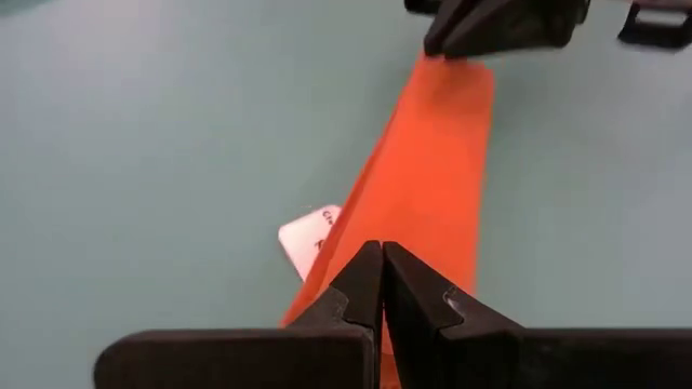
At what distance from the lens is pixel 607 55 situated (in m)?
0.32

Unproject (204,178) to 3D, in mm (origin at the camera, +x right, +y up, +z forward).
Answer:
(-80, 10, 194)

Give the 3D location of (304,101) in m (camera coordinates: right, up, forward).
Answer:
(-0.031, 0.066, 0.240)

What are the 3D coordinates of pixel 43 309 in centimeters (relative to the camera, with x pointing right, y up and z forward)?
(-13.0, -4.8, 14.7)

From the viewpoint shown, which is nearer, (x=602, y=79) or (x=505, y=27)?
(x=505, y=27)

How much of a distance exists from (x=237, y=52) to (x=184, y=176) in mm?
126

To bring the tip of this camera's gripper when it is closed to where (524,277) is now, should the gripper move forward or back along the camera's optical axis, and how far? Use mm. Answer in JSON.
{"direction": "forward", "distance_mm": 67}

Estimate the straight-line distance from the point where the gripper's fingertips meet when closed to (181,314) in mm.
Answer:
97

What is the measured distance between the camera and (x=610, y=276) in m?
0.18

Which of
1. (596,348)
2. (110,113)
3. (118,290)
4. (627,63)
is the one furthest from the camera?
(627,63)

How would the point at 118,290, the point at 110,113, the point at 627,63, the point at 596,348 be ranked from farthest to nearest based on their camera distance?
the point at 627,63
the point at 110,113
the point at 118,290
the point at 596,348

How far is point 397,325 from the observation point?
0.280 feet

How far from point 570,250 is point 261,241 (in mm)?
163

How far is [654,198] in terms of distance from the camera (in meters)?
0.21

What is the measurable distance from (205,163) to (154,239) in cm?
5.1

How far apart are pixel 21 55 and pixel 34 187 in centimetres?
13.2

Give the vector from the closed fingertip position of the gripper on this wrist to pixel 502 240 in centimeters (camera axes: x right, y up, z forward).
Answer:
(7.3, -0.4, 7.9)

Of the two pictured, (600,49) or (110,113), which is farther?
(600,49)

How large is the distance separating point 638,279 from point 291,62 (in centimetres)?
25.8

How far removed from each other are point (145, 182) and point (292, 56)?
147mm

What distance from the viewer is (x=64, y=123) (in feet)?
0.69

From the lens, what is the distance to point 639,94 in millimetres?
280

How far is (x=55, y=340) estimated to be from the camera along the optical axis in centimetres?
14.0

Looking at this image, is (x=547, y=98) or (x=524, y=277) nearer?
(x=524, y=277)

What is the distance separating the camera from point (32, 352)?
13.7 cm

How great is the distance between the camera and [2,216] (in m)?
0.17

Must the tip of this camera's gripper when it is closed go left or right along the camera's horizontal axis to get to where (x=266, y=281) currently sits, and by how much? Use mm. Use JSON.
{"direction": "left", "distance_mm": 48}
